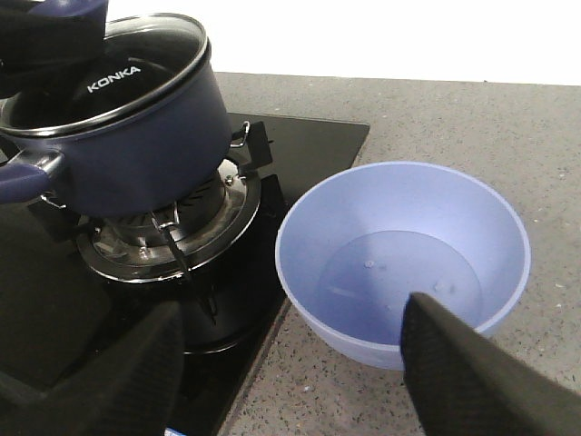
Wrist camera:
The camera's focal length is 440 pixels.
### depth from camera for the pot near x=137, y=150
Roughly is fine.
292 mm

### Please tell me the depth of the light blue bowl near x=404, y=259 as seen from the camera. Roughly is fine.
334 mm

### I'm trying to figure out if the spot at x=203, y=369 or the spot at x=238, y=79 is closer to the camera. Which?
the spot at x=203, y=369

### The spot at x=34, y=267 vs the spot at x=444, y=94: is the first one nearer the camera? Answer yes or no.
yes

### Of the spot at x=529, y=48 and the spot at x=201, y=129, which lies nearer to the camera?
the spot at x=201, y=129

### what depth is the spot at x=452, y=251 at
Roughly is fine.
329 mm

